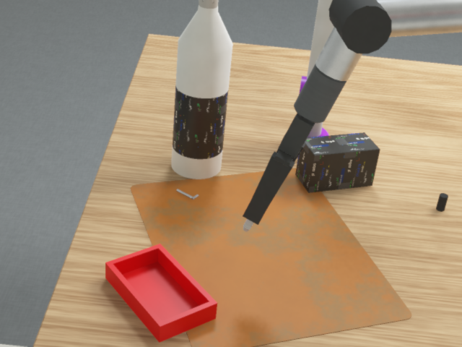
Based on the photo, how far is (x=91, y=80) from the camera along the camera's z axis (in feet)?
10.706

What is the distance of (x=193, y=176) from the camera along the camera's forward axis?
4.375 ft

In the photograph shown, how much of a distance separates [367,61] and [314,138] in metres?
0.568

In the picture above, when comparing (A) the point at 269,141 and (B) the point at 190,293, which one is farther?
(A) the point at 269,141

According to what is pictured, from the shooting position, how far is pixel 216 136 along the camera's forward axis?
51.38 inches

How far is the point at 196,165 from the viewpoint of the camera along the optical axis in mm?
1323

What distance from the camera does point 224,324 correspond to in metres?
1.038

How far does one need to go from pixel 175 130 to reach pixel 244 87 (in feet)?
1.255

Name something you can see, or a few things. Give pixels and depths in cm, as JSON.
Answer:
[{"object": "box", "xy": [337, 162], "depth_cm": 131.4}, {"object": "cap", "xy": [442, 202], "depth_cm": 131.0}]

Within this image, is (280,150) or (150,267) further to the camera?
(150,267)

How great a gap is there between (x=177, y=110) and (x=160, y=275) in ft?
1.008

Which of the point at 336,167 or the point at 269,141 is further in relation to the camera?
the point at 269,141

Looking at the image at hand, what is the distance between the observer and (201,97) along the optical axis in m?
1.255

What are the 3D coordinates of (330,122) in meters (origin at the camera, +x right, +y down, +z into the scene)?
(0.201, -0.102, 1.561)

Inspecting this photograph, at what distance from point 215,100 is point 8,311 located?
1.089 meters

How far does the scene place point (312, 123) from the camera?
0.950 metres

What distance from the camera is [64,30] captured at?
12.122 feet

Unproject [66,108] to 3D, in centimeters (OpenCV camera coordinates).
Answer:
(-64.2, -25.5, 304.0)
